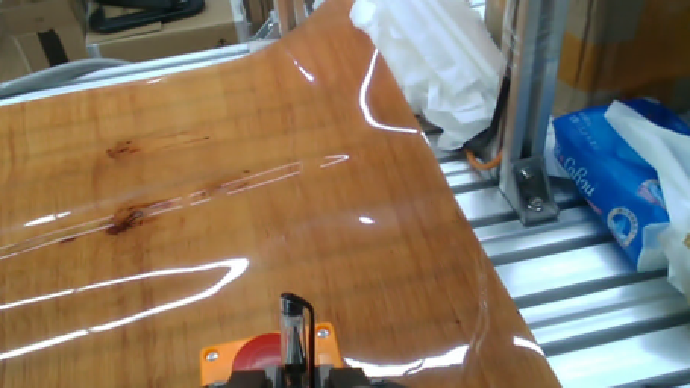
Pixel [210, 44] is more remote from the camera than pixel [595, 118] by 1248 millimetres.
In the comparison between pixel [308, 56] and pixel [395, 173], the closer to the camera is pixel [395, 173].
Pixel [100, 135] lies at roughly 653 millimetres from the camera.
